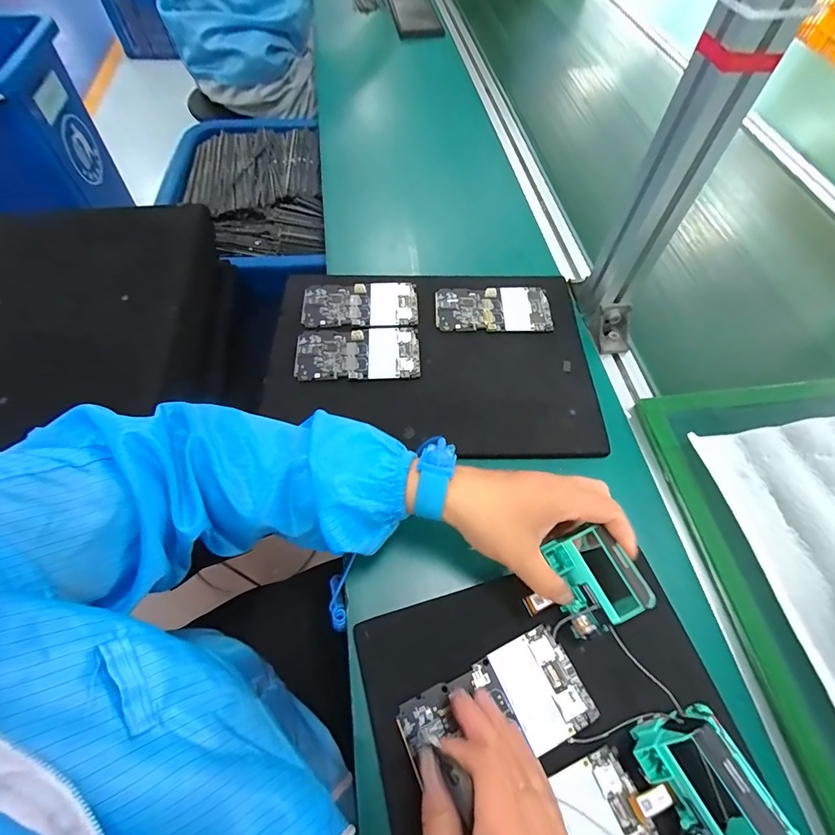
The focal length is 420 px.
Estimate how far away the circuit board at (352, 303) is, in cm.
49.0
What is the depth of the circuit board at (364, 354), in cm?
45.7
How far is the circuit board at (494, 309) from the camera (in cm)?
49.1
